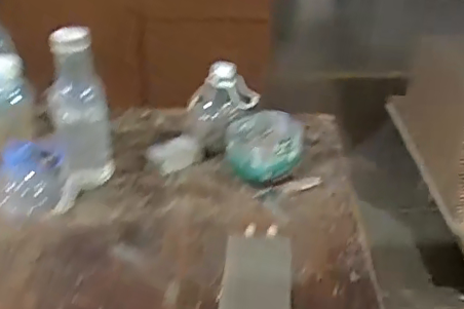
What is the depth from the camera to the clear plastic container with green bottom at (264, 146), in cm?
85.2
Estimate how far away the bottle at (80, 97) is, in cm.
78.6
